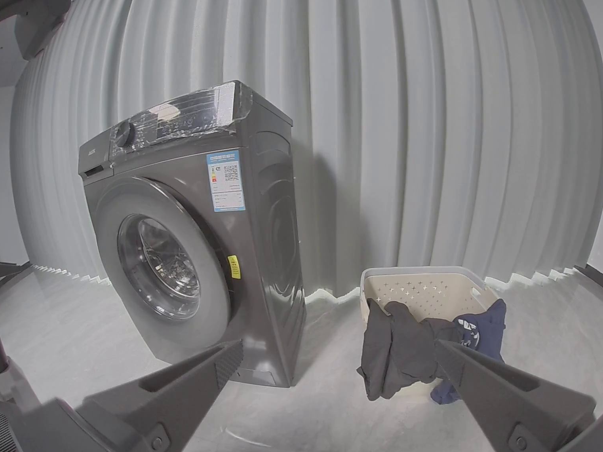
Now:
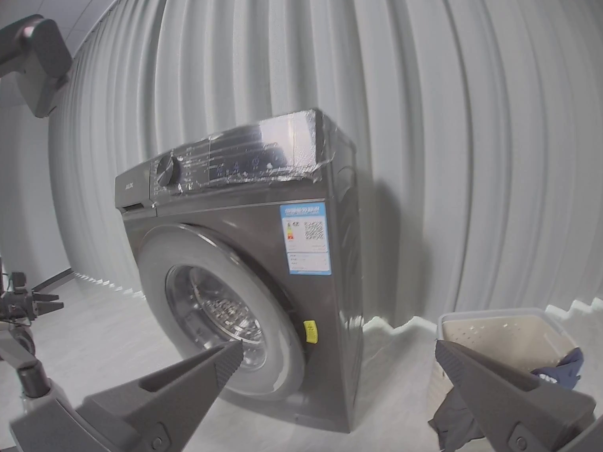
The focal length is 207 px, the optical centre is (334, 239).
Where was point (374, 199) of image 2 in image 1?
[314, 172]
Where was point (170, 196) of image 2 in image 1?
[126, 155]
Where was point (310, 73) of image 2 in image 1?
[260, 57]
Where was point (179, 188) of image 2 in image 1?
[132, 147]
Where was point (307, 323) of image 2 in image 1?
[230, 258]
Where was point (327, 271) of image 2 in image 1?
[242, 207]
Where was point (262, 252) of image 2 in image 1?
[194, 196]
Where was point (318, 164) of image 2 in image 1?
[233, 120]
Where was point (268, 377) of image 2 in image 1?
[200, 322]
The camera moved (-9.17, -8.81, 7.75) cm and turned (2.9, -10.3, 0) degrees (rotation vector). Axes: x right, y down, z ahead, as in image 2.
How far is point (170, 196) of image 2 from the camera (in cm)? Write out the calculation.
In image 1: (126, 155)
Lens distortion: too large to triangulate
Depth by eye ≈ 32.4 cm
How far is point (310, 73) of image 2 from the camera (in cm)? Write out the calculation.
In image 1: (260, 57)
Lens distortion: too large to triangulate
Depth by eye ≈ 69.1 cm
